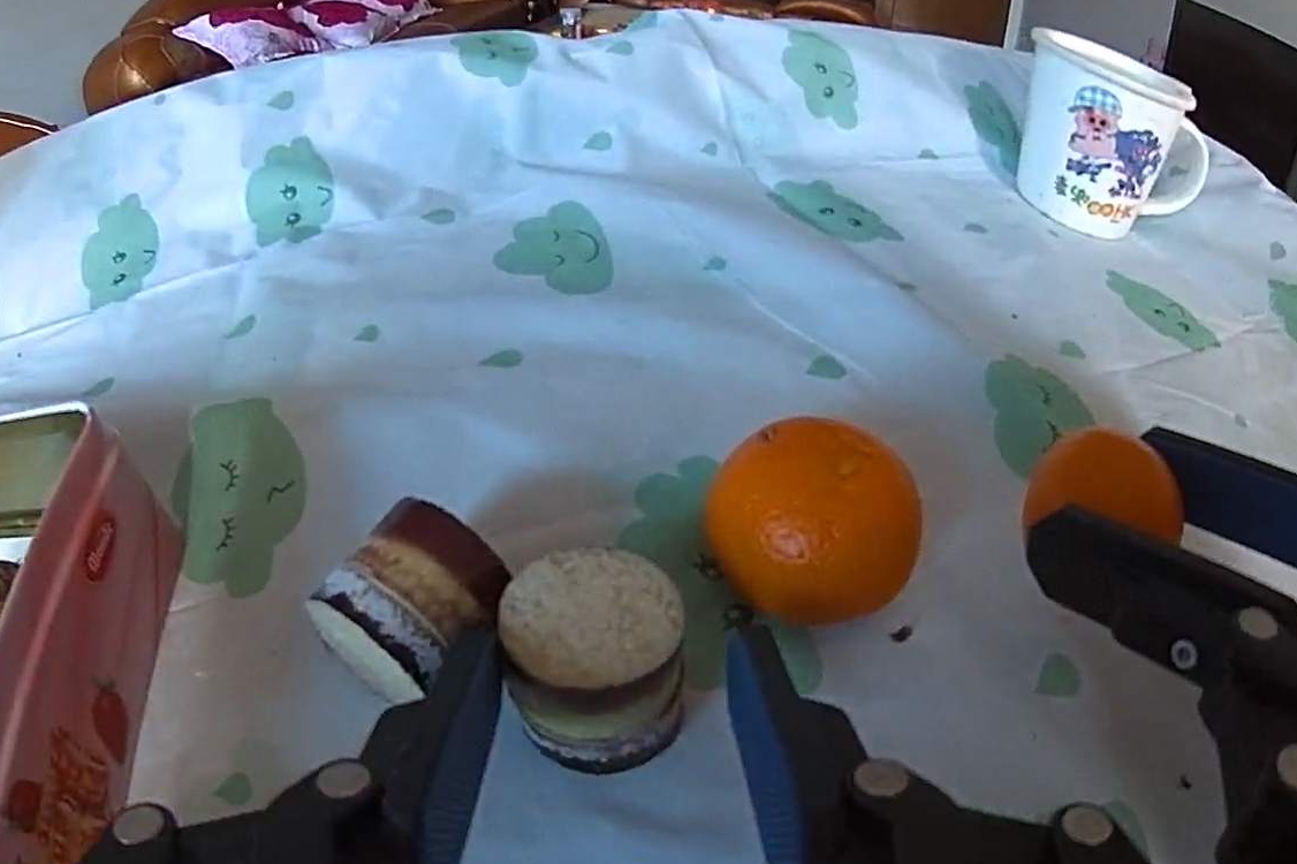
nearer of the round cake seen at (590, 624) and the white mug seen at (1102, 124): the round cake
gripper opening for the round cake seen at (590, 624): 2.9 centimeters
